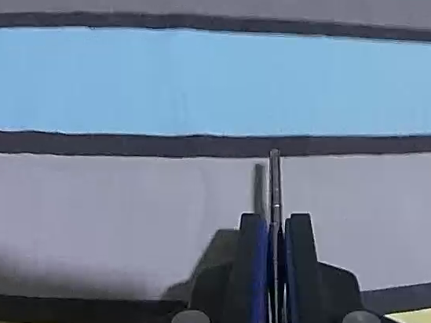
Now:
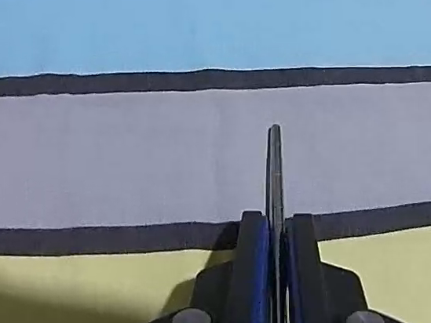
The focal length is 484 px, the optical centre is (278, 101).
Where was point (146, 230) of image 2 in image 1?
[127, 305]
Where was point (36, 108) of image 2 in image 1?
[21, 167]
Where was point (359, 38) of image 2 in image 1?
[359, 100]
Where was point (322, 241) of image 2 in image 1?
out of view
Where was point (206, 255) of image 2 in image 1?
out of view
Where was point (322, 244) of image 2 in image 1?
out of view
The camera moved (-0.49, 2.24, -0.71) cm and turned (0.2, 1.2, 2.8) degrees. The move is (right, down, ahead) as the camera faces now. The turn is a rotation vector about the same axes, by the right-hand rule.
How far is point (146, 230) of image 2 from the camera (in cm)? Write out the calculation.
Same point in image 1: (127, 305)
Lens distortion: too large to triangulate
Depth ~ 12.2 cm
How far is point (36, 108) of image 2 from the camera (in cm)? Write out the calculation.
Same point in image 1: (21, 167)
Lens distortion: too large to triangulate
Depth ~ 13.8 cm
